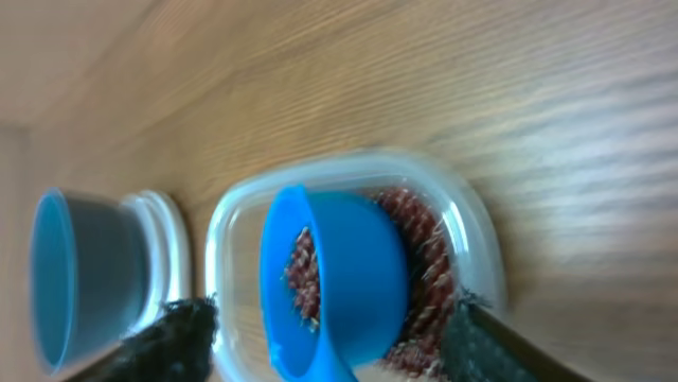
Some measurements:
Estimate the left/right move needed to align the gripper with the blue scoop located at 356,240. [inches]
0.3 inches right.
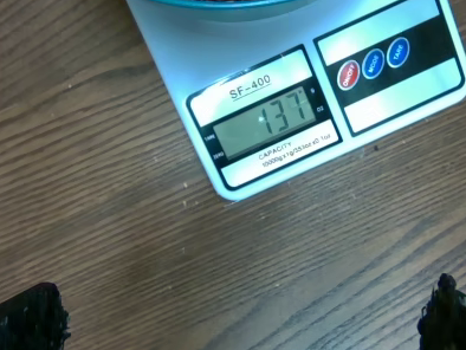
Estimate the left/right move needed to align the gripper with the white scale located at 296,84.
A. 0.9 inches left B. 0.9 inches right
B
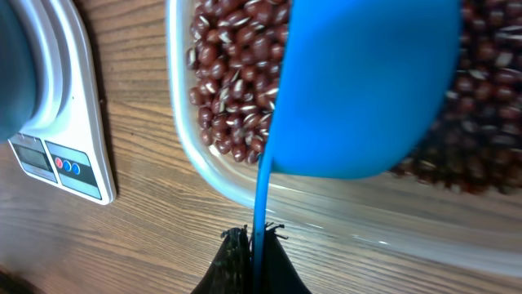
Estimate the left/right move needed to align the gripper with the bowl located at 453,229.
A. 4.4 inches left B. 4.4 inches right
B
